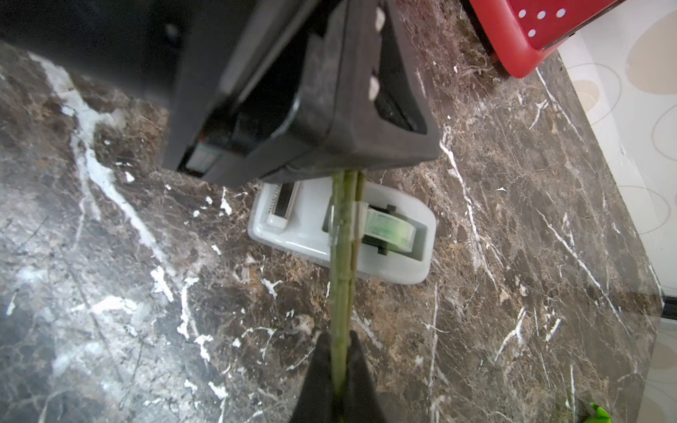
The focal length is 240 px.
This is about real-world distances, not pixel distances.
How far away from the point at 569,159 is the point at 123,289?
0.516m

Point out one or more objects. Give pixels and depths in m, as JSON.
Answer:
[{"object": "grey tape dispenser", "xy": [304, 235], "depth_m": 0.139}]

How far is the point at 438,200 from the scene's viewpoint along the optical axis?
0.755 ft

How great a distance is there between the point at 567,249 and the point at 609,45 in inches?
11.91

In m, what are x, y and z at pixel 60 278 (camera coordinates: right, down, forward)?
(-0.140, 0.032, 0.120)

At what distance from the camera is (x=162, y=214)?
140mm

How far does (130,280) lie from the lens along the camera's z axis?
0.429ft

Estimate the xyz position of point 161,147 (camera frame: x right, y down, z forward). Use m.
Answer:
(-0.106, -0.035, 0.143)

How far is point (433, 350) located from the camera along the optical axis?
0.687 feet

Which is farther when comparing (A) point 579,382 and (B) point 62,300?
(A) point 579,382

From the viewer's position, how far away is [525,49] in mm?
255

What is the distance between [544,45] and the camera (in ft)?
0.812

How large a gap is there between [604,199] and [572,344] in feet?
0.763

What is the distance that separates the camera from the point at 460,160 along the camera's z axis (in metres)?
0.249

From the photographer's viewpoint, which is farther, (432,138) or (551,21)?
(551,21)

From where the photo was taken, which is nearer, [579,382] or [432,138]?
[432,138]

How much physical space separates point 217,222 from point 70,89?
0.328 feet

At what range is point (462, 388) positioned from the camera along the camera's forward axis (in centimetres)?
21.8
